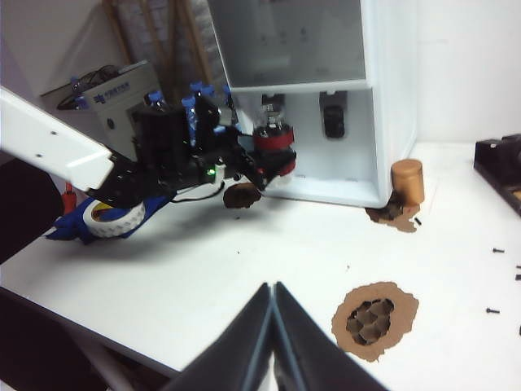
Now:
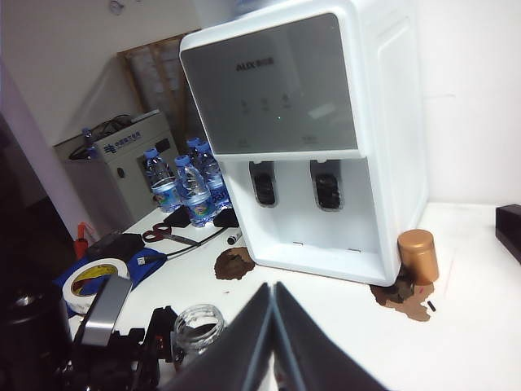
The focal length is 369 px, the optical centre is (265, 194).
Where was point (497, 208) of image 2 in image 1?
[477, 143]
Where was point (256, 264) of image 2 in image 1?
[262, 195]
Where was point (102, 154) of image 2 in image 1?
[92, 104]
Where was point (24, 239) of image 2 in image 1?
[8, 193]
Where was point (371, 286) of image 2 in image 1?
[366, 208]
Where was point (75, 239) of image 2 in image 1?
[62, 192]
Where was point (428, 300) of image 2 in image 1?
[415, 217]
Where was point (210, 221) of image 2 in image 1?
hidden
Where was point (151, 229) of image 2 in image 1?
hidden
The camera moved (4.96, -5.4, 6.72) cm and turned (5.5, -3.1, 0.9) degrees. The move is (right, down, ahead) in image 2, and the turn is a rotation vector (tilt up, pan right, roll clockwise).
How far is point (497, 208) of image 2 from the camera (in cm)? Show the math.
In image 1: (477, 143)
Lens distortion: small
Corrected for the turn = (477, 143) rotated by (-5.5, 3.1, -0.9) degrees = (502, 174)
Disparity in y = 174 - 208 = -34 px
Pixels from centre = 174 - 194 = -20 px
Depth = (focal length × move down - pixels from centre × move ahead) / disparity = (369 × (-5.4) - (-20) × 6.72) / (-34) = (-1992.6 - (-134.4)) / (-34) = -1858.2 / (-34) = 54.7 cm
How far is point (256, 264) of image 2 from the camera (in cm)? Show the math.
In image 1: (262, 195)
Lens distortion: small
Corrected for the turn = (262, 195) rotated by (-5.5, 3.1, -0.9) degrees = (282, 230)
Disparity in y = 230 - 264 = -34 px
Pixels from centre = 230 - 194 = 36 px
Depth = (focal length × move down - pixels from centre × move ahead) / disparity = (369 × (-5.4) - 36 × 6.72) / (-34) = (-1992.6 - 241.92) / (-34) = -2234.52 / (-34) = 65.7 cm
